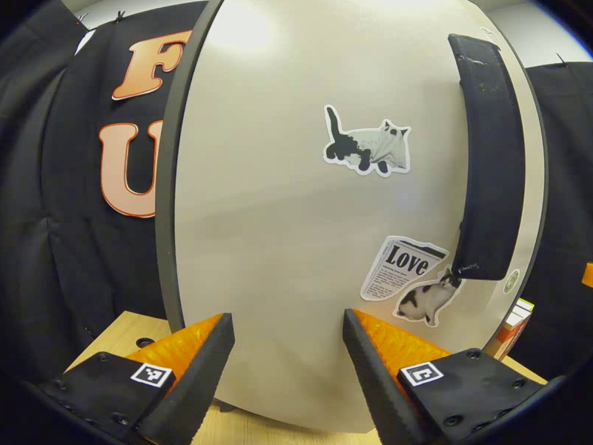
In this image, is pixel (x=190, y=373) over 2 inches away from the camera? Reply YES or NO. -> YES.
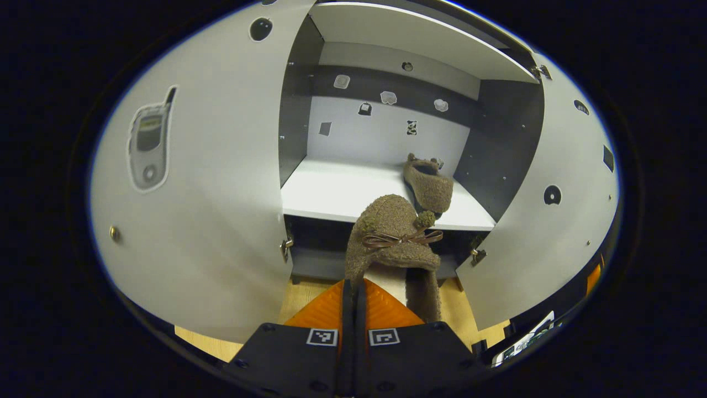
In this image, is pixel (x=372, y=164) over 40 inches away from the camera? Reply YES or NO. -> NO.
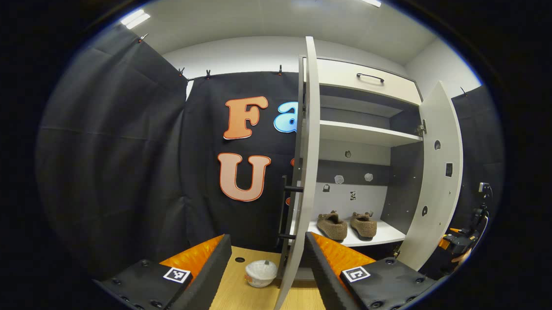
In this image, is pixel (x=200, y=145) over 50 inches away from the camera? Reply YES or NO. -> NO.
